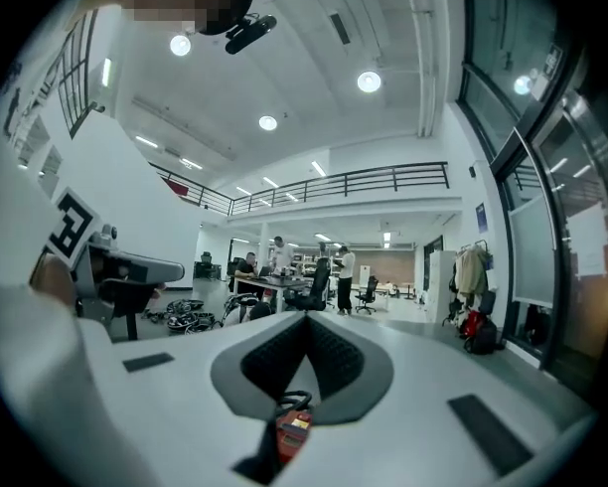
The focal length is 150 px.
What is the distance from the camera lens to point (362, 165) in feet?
12.740

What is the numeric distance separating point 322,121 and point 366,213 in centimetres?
387.0

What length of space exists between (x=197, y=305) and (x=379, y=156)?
5.854m

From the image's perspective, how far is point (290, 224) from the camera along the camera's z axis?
5.041 metres

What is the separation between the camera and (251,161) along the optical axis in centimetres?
653.4

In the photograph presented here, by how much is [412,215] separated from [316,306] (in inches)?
122.02

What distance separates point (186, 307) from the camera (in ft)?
7.209

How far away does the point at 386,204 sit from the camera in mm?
3194

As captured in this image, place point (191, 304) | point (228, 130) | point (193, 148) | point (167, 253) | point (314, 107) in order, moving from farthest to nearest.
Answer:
point (193, 148) > point (228, 130) > point (314, 107) > point (167, 253) > point (191, 304)

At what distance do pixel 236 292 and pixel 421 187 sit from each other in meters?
4.853

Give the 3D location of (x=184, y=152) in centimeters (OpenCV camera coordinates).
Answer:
(-680.0, -506.8, 629.7)

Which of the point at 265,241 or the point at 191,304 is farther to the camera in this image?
the point at 265,241

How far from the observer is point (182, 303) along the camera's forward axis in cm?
222.3

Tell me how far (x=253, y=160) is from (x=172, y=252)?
5.428 metres

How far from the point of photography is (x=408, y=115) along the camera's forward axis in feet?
9.730

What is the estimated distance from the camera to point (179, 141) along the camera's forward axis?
5.470 m

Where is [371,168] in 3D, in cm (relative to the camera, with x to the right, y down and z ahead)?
(188.7, -209.6, 371.4)

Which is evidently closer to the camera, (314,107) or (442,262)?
(442,262)

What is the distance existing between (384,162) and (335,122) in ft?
7.644

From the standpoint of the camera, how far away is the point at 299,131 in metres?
5.021

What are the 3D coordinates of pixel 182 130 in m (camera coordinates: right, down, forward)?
(-5.649, -5.136, 4.714)

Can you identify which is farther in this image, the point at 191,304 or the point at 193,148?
the point at 193,148

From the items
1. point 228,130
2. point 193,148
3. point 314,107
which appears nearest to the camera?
point 314,107
